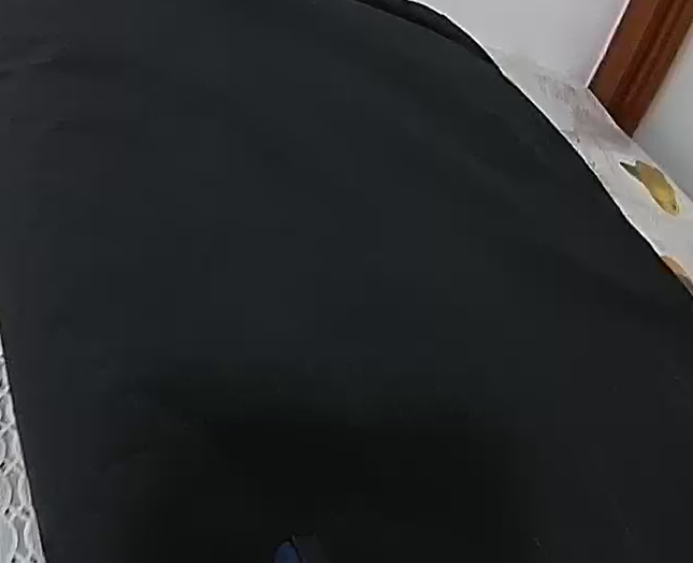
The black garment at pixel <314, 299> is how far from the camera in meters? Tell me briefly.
Maybe 0.190m.
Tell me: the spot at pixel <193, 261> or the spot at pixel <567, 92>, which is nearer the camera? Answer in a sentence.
The spot at pixel <193, 261> is closer.
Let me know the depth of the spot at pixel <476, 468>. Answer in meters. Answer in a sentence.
It's 0.173m away.
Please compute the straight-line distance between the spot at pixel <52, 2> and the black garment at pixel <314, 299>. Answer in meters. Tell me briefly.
Straight line: 0.183m.
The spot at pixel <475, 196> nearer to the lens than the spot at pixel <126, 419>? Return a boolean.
false
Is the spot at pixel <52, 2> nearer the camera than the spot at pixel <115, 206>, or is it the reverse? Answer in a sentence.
The spot at pixel <115, 206> is closest.
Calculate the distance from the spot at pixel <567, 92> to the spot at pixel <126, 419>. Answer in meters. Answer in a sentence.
That's roughly 0.652m.
